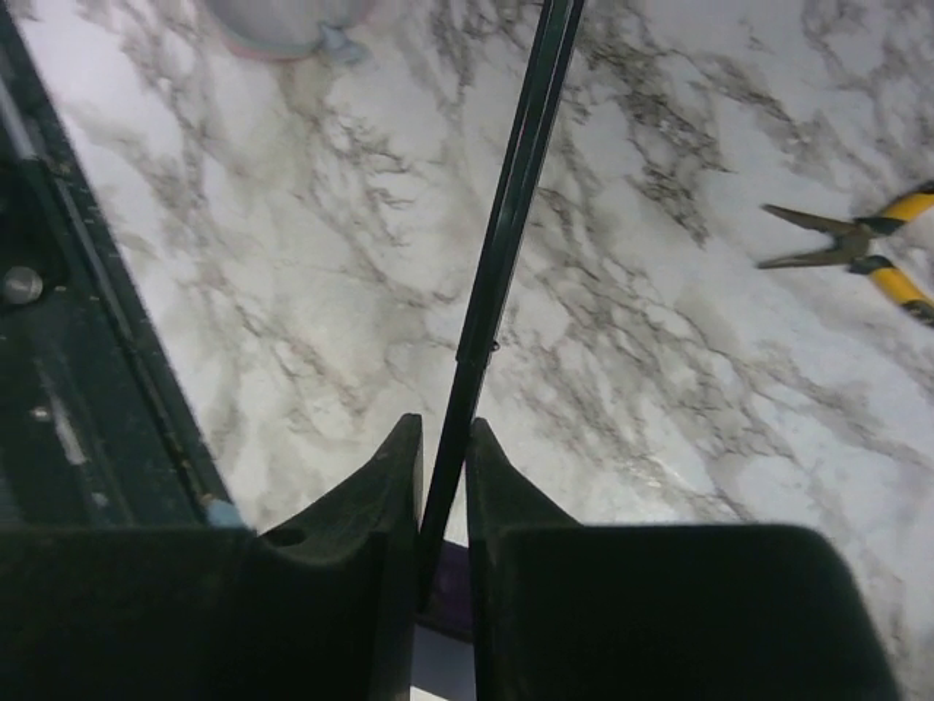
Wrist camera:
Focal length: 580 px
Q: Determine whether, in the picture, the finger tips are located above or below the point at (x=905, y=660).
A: above
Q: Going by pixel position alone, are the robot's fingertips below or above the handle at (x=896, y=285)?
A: below
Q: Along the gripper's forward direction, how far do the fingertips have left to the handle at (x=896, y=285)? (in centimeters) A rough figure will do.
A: 19
